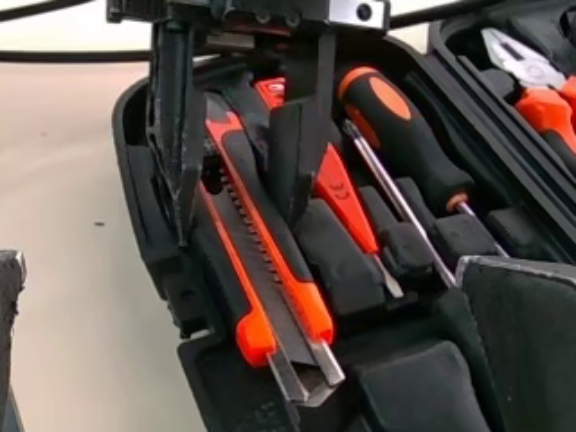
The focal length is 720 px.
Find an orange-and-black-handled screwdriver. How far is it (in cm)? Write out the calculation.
Location: (393, 123)
Edge pixels: (382, 156), (424, 123)
Size in the image = √((424 − 382)² + (156 − 123)²) = 53 px
Physical size ≈ 2.1 cm
Depth = focal length × physical size ÷ size in the image = 720 × 2.1 ÷ 53 = 28.5 cm
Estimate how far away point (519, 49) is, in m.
0.315
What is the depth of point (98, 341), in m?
0.254
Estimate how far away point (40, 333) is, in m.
0.258
